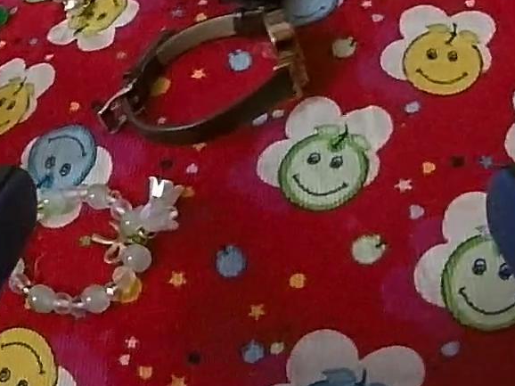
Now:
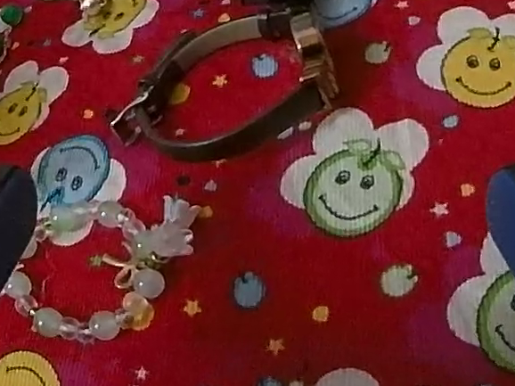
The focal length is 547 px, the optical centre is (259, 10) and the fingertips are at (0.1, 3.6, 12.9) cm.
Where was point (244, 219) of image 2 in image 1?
[224, 197]
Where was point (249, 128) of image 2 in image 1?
[227, 114]
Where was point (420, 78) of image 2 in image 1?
[383, 70]
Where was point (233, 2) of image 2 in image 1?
[210, 2]
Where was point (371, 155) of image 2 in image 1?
[339, 138]
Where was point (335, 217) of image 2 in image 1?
[308, 194]
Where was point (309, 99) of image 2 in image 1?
[281, 88]
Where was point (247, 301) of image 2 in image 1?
[229, 271]
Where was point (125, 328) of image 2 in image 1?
[115, 301]
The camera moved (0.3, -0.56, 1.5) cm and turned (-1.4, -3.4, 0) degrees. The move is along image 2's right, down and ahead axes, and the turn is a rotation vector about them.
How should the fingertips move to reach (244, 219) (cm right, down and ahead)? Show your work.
In image 1: (224, 197)
Lens distortion: too large to triangulate
Depth by eye ≈ 14.0 cm
Right of the camera ≈ -0.4 cm
Down from the camera ≈ 5.6 cm
Offset = (right, down, depth) - fingertips = (-0.4, 5.6, 14.0) - (0.1, 3.6, 12.9) = (-0.5, 2.0, 1.1) cm
Between the fingers? no
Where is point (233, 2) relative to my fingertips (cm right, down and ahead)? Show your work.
In image 1: (210, 2)
Lens distortion: small
With the camera's turn undone = (210, 2) rotated by (1.4, 3.4, 0) degrees = (243, -11)
Parallax in y = -11 - 2 = -13 px
Pixels from centre = -11 - 10 = -21 px
Depth = (focal length * move down - pixels from centre * move ahead) / parallax = (547 * (-0.56) - (-21) * 1.5) / (-13) = (-306.32 - (-31.5)) / (-13) = -274.82 / (-13) = 21.1 cm
Right of the camera = (x - centre x) * depth / focal length = (233 - 259) * 21.1 / 547 = -1.0 cm
Down from the camera = (y - centre y) * depth / focal length = (2 - 10) * 21.1 / 547 = -0.3 cm
Offset = (right, down, depth) - fingertips = (-1.0, -0.3, 21.1) - (0.1, 3.6, 12.9) = (-1.1, -3.9, 8.2) cm
Between the fingers? no
